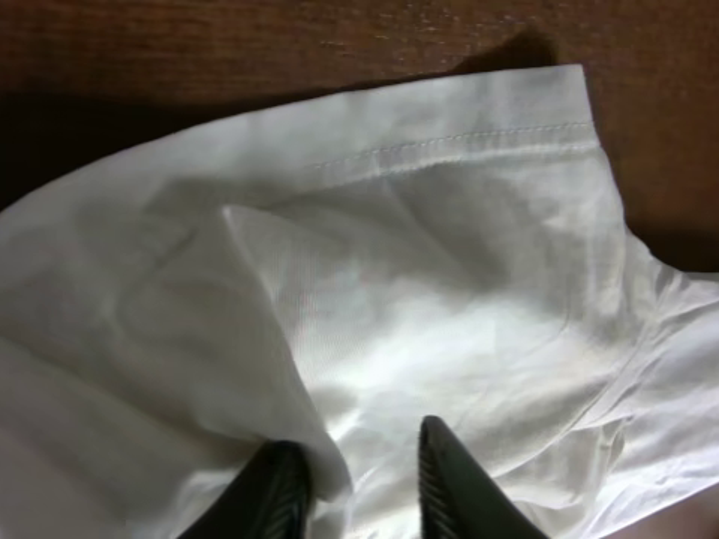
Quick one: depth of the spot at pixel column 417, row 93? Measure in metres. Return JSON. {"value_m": 0.121}
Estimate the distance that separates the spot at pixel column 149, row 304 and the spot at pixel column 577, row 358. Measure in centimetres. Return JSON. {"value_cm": 12.3}
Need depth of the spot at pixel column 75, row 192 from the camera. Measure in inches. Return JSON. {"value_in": 3.8}
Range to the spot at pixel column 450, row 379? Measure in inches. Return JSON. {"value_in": 5.3}
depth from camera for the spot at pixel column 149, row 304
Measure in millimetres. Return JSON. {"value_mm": 102}
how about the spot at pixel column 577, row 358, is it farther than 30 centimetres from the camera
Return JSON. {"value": false}
